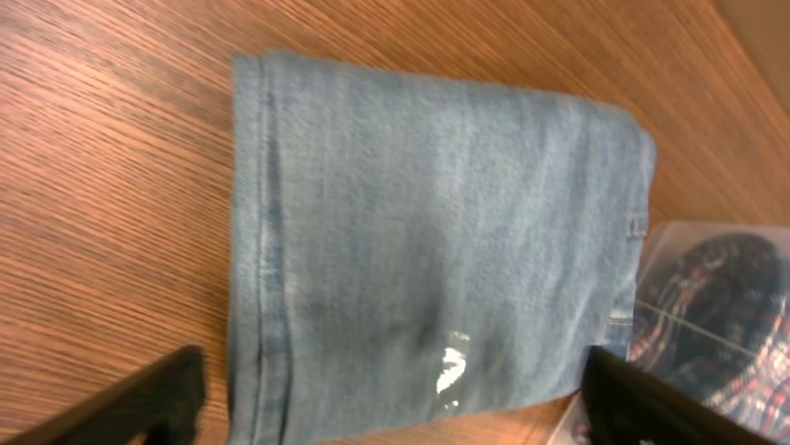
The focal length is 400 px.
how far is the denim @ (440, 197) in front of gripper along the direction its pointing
Approximately 9.2 centimeters.
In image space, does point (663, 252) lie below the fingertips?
No.
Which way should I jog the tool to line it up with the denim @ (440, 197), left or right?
From what I can see, right.
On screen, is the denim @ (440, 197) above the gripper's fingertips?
Yes.
